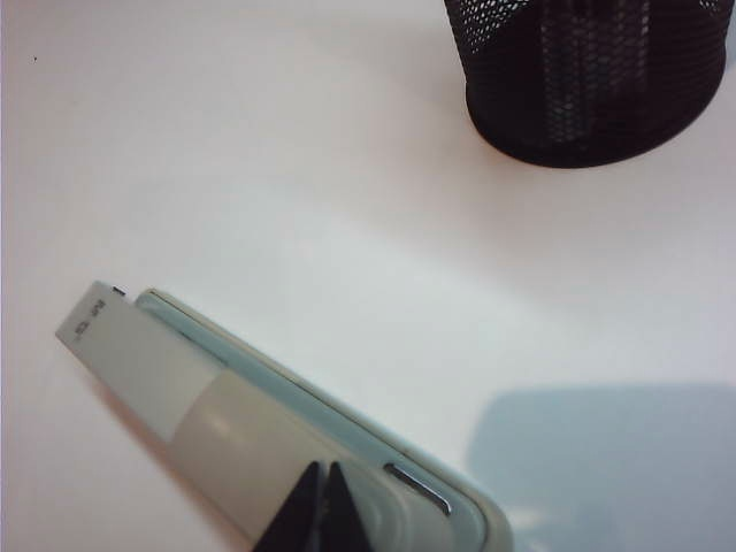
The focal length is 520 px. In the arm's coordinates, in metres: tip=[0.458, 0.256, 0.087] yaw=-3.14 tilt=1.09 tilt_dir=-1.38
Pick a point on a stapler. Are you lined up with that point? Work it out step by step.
Stapler: pixel (265, 431)
Spot straight below the gripper: (353, 487)
Gap right in the image ~ -0.021 m
Gap up in the image ~ 0.012 m
Image right, in the arm's axes = (cos(yaw), sin(yaw)) = (cos(-3.14), sin(-3.14)) = (-1.000, -0.002)
Image up, in the arm's axes = (-sin(yaw), cos(yaw)) = (0.002, -1.000)
Move = gap right * image right + gap up * image up = -0.021 * (-1.000, -0.002) + 0.012 * (0.002, -1.000) = (0.021, -0.012) m
Goal = tip + move = (0.458, 0.256) + (0.021, -0.012) = (0.479, 0.244) m
Distance to move = sqrt(0.021**2 + (-0.012)**2) = 0.024 m
Lined up (within 0.02 m)? 0.024 >= 0.02, so no
